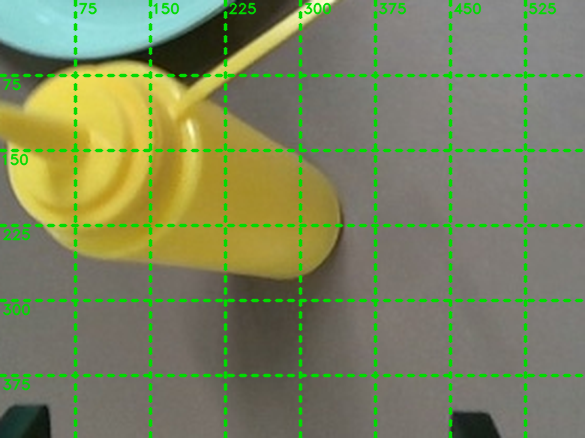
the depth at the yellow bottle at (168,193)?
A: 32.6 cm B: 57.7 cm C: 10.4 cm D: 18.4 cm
D

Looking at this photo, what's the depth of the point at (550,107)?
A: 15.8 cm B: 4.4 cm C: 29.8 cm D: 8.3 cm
C

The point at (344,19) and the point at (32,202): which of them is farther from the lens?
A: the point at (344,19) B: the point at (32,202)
A

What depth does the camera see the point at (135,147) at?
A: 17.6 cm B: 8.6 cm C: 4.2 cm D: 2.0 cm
A

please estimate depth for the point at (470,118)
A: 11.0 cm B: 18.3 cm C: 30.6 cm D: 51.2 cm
C

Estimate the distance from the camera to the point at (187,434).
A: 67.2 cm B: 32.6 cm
B

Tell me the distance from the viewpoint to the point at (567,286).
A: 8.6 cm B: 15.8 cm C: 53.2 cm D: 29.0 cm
D

